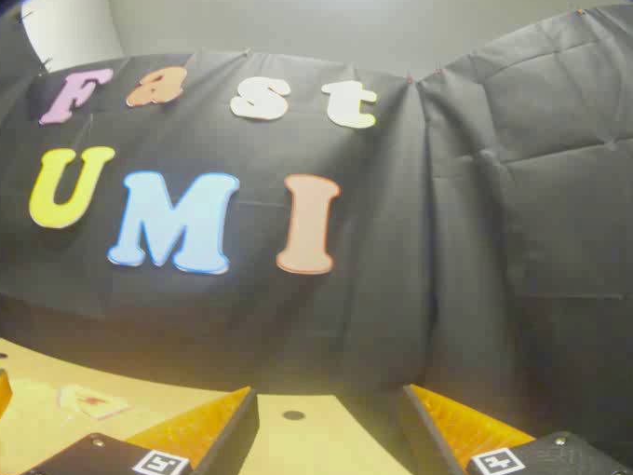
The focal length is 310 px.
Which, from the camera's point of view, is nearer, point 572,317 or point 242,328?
point 572,317

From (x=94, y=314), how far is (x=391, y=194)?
961 mm

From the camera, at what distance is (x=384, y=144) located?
0.972 m

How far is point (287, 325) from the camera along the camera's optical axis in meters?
0.762

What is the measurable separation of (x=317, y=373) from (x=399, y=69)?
4.722 feet

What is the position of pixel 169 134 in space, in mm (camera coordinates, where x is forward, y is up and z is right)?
(832, 388, -476)

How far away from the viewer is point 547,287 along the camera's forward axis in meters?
0.472

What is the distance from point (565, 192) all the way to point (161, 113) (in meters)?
1.190

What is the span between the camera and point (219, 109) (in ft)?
2.945

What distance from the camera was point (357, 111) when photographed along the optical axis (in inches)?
39.23

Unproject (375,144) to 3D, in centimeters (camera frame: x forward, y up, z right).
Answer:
(97.4, 36.8, 20.0)

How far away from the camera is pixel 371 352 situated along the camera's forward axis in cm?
73.8

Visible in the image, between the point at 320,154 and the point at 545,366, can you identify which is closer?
the point at 545,366

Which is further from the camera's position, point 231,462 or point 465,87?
point 465,87

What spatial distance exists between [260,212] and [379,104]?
67.8cm

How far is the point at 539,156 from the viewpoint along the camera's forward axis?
0.523 m

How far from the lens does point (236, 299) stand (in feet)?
2.413

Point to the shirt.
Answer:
(91,401)
